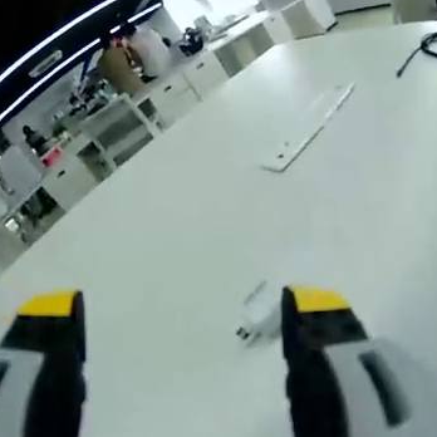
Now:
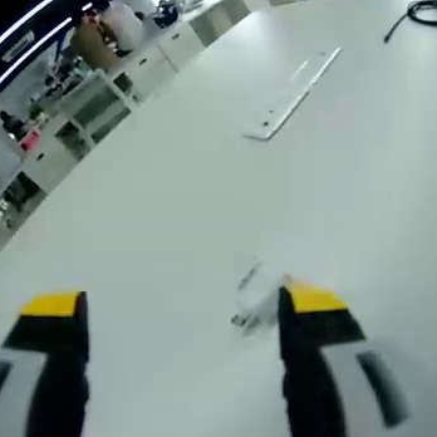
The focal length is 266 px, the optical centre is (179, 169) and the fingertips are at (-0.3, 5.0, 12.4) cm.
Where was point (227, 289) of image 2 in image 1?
[233, 303]
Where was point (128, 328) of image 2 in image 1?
[134, 336]
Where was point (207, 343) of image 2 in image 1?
[211, 353]
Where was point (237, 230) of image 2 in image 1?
[248, 252]
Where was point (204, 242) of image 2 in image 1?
[215, 262]
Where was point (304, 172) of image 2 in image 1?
[314, 202]
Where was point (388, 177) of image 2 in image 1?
[394, 206]
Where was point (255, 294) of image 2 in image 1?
[260, 310]
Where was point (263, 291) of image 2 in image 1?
[267, 309]
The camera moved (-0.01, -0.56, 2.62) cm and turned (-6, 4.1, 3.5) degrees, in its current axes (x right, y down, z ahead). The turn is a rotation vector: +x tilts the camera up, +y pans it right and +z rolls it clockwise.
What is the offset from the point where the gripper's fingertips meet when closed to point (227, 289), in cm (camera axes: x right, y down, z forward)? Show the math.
Match in image 1: (233, 303)
Lens distortion: too large to triangulate
Depth by eye ≈ 25.4 cm
Right of the camera ≈ 5.1 cm
Down from the camera ≈ 12.5 cm
From the fingertips = (right, down, depth) − fingertips = (5.1, 12.5, 25.4) − (-0.3, 5.0, 12.4) = (5.4, 7.5, 13.0) cm
Would closing now pinch that exact spot? no
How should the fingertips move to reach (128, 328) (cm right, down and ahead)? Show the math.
Match in image 1: (134, 336)
Lens distortion: too large to triangulate
Depth by eye ≈ 28.4 cm
Right of the camera ≈ -6.3 cm
Down from the camera ≈ 19.8 cm
From the fingertips = (right, down, depth) − fingertips = (-6.3, 19.8, 28.4) − (-0.3, 5.0, 12.4) = (-6.0, 14.8, 16.0) cm
Would closing now pinch that exact spot? no
